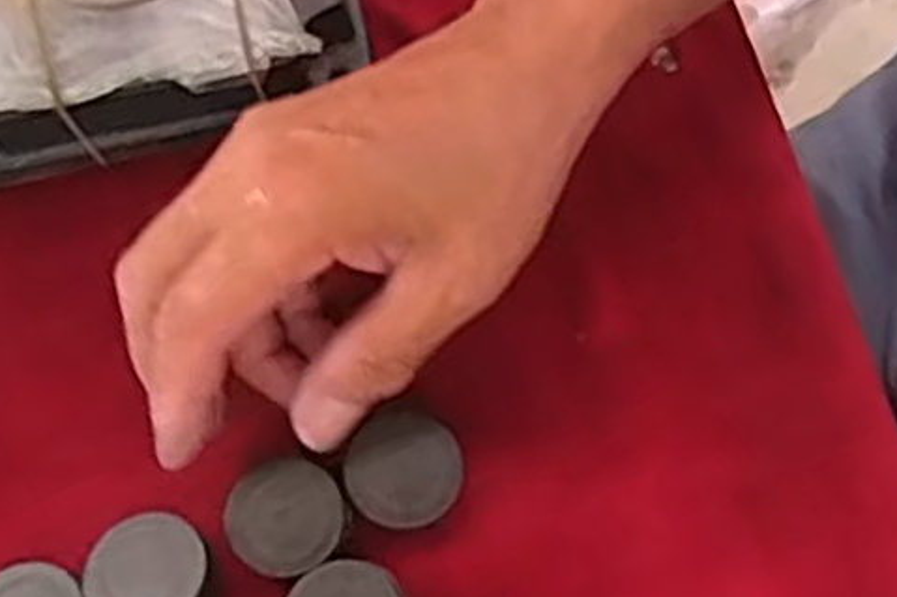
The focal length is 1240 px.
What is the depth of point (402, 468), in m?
0.349
